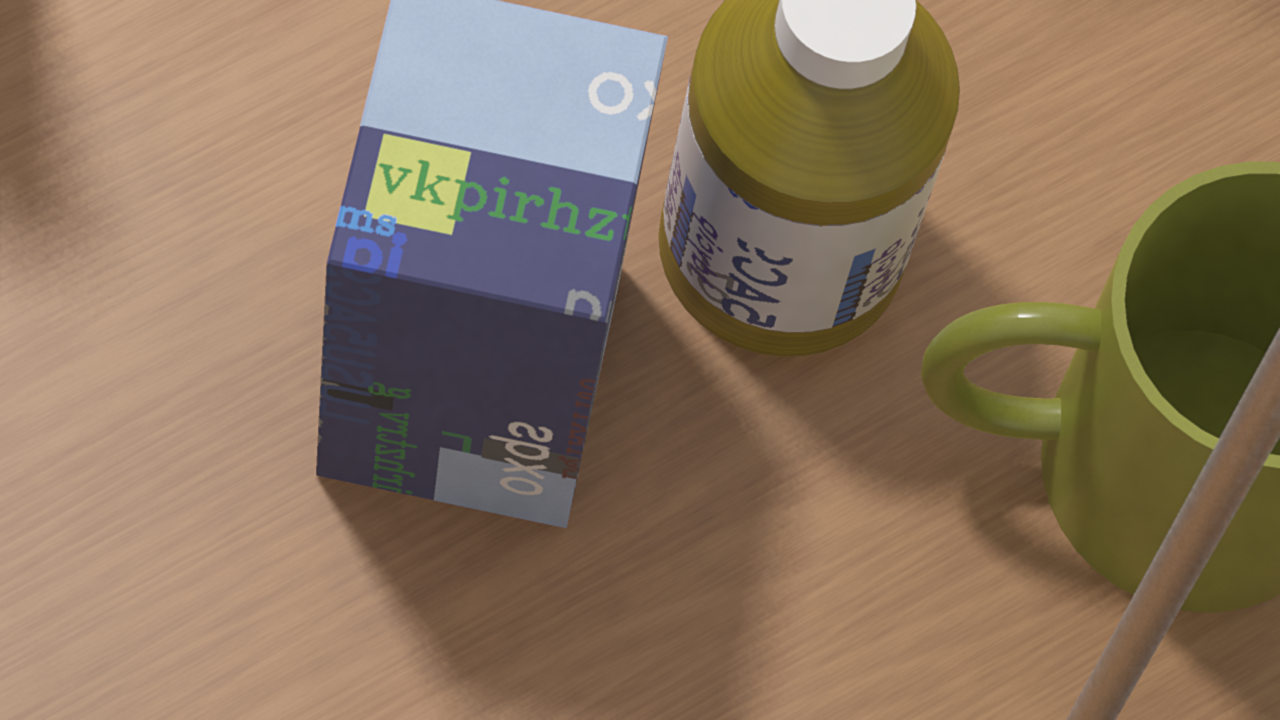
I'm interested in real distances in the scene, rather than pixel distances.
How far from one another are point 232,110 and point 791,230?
0.16 metres

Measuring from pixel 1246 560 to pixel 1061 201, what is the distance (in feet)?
0.39

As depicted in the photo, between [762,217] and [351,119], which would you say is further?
[351,119]

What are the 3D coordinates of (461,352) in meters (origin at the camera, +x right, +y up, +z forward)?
(-0.040, 0.002, 0.954)

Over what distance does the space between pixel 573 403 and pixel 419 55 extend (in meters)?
0.09

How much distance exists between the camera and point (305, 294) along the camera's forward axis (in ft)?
3.46

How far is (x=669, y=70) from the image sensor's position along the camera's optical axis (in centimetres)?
108.9

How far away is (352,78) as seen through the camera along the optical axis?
108.0 centimetres

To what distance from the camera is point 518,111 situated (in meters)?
0.94

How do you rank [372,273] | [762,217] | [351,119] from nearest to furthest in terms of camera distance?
[372,273]
[762,217]
[351,119]

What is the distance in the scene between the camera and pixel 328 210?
1.06 m

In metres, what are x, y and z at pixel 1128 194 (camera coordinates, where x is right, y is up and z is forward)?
(0.123, 0.042, 1.086)

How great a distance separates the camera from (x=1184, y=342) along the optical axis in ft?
3.50

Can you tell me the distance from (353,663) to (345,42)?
16.6 centimetres

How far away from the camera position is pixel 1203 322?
1063 mm

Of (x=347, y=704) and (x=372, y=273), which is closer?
(x=372, y=273)

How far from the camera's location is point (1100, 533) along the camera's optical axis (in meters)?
1.03
